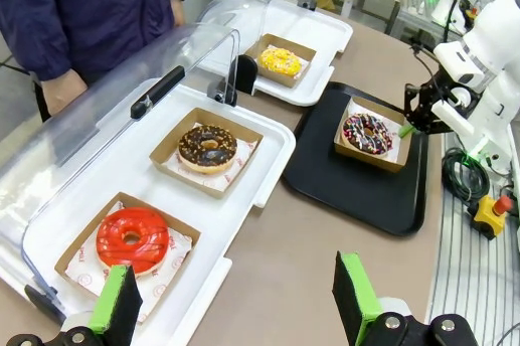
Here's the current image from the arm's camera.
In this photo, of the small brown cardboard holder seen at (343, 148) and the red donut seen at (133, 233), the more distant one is the small brown cardboard holder.
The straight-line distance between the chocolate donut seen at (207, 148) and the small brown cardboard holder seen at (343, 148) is twenty-four centimetres.
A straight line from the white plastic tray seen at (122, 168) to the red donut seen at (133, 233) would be thirteen centimetres long.
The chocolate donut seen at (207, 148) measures nine centimetres across.
